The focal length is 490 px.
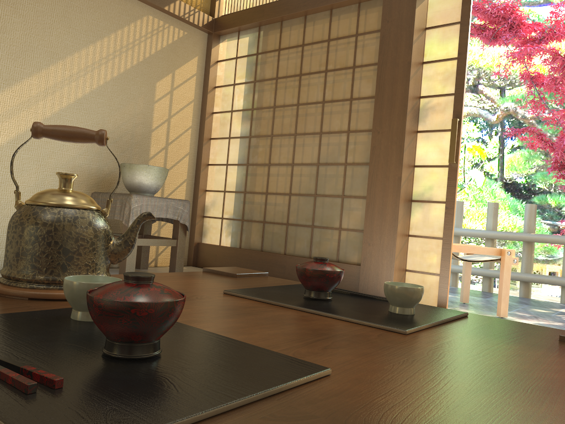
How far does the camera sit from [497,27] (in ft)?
20.7

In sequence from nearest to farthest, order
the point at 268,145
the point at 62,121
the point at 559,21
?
the point at 62,121 → the point at 268,145 → the point at 559,21

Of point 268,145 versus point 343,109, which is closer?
point 343,109

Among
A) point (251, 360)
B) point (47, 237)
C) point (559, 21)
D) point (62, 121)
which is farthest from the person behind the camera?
point (559, 21)

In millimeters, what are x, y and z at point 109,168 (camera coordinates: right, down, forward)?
(-1400, -351, 3960)

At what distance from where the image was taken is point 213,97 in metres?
4.70

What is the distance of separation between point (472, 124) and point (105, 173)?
712cm

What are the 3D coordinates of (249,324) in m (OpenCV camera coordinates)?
(-0.05, 0.17, 0.73)

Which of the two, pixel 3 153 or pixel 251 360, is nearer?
pixel 251 360

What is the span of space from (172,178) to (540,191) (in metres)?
6.77

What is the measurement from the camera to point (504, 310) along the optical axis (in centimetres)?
381

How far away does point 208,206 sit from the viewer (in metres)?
4.67

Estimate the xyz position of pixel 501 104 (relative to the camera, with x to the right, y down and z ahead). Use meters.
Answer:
(3.93, -1.94, 8.78)

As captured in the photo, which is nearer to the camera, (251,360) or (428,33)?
(251,360)

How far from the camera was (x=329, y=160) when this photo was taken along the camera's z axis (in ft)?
12.6

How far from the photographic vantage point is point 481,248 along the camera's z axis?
3.86 metres

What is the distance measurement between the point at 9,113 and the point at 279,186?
2060mm

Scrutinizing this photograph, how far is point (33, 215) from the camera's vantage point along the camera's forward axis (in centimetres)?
80

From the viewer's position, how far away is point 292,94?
4127 millimetres

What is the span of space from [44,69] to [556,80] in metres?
4.92

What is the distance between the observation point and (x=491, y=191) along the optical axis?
28.8 feet

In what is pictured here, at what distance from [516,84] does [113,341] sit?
9595 millimetres

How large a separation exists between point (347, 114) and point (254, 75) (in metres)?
1.09
